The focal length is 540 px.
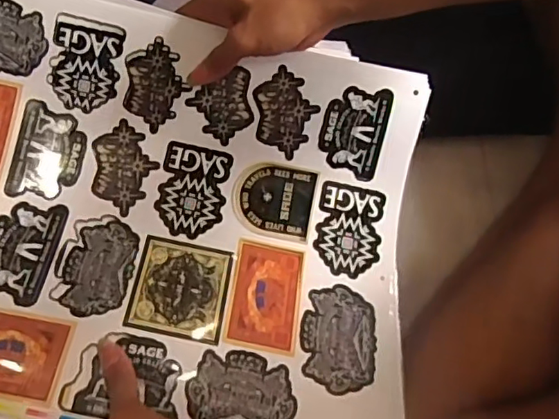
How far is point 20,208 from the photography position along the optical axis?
0.437m

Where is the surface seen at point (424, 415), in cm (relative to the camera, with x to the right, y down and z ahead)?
(10.1, 14.1, 42.9)

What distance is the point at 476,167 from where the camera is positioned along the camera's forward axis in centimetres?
53.3

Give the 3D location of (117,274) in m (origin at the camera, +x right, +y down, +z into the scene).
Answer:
(-0.129, 0.048, 0.436)

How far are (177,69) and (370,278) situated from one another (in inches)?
9.34

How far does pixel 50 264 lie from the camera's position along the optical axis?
0.429 m

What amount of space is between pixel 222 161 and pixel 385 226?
6.00 inches

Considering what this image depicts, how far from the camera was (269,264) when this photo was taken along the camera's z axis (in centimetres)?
46.8

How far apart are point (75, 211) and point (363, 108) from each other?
0.257 m

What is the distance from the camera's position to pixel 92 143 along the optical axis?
0.445m

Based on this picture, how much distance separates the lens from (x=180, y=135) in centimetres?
45.3

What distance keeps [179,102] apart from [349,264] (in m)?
0.198

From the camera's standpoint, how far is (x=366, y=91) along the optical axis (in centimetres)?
46.1

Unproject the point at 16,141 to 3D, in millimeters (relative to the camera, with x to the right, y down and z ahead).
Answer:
(-220, -58, 435)

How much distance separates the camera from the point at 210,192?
46.5cm

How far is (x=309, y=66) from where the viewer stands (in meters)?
0.445

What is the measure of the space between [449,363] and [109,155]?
31.0cm

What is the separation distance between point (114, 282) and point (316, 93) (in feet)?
0.734
